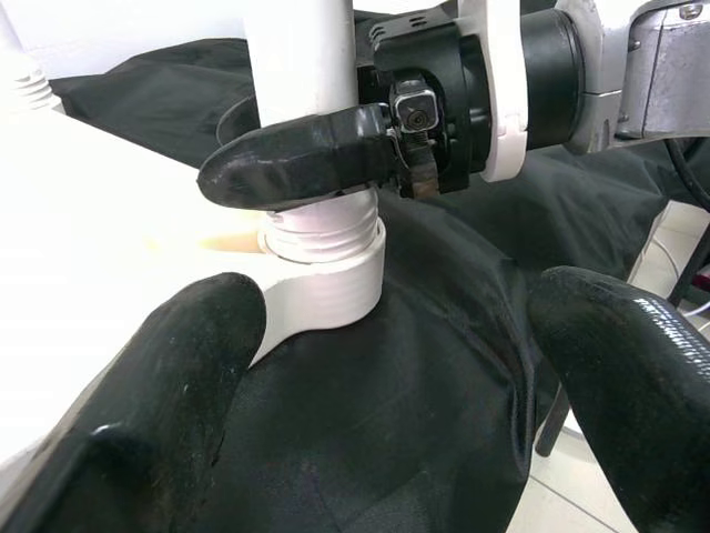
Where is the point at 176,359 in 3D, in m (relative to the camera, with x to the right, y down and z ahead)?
(-0.027, 0.013, 0.066)

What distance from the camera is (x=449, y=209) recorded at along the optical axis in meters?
0.25

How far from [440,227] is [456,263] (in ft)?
0.09

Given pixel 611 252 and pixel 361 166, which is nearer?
pixel 361 166

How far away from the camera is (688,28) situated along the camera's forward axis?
133mm

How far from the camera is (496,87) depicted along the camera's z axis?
0.14m

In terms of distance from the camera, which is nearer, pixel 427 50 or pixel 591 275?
pixel 591 275

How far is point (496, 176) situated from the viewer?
0.16 meters

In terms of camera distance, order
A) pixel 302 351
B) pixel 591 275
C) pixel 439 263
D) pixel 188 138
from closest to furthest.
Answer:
pixel 591 275 → pixel 302 351 → pixel 439 263 → pixel 188 138

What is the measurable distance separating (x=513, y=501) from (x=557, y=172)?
198mm

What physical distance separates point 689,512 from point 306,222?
13.2 centimetres

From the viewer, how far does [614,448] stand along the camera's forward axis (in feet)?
0.23

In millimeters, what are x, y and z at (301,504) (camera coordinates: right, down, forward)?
(-18, 72, 136)

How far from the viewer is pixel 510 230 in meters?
0.24

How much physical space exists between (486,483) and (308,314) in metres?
0.09

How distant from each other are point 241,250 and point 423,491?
120 mm

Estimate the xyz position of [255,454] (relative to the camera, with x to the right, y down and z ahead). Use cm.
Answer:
(-3.5, 6.2, 14.9)

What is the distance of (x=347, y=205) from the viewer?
0.16 meters

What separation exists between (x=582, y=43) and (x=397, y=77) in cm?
6.0

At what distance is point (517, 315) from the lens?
19.4cm

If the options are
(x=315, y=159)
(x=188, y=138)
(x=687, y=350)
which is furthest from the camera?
(x=188, y=138)

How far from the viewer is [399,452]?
144 millimetres

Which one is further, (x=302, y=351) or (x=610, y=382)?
(x=302, y=351)
